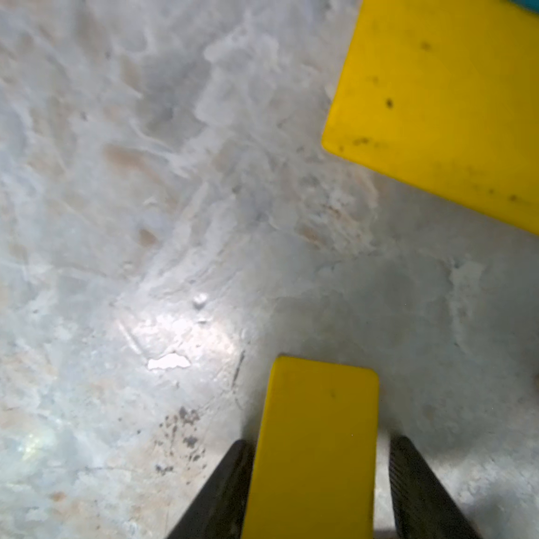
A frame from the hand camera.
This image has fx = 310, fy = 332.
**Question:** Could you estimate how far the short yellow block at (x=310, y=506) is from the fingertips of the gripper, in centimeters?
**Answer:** 2.1 centimeters.

